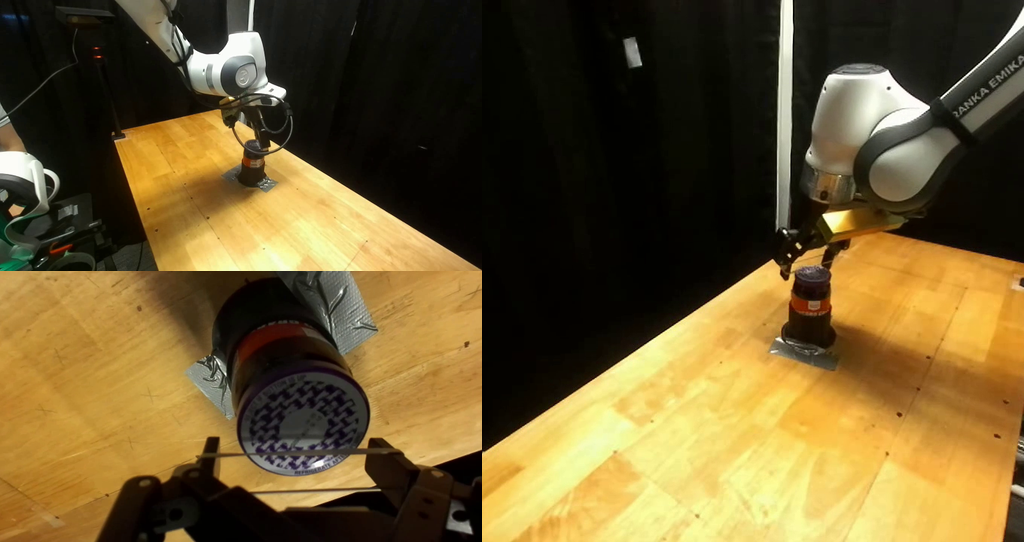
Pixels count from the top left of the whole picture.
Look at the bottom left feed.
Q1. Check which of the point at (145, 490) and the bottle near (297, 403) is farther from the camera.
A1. bottle near (297, 403)

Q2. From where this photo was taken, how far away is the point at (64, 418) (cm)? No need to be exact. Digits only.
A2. 30

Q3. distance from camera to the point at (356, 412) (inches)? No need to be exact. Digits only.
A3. 6

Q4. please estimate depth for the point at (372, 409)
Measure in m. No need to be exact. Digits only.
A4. 0.30

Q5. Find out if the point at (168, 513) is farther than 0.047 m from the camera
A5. yep

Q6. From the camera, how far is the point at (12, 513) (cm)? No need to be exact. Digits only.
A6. 38

